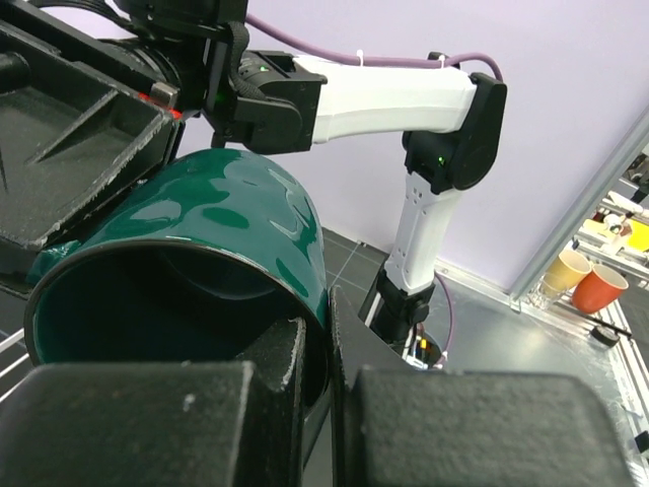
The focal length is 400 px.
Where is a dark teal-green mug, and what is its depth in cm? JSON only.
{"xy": [95, 304], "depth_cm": 13.9}
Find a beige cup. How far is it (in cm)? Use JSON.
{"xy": [571, 266], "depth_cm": 92.6}
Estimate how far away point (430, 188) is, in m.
0.465
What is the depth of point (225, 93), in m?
0.256
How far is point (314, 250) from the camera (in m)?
0.143
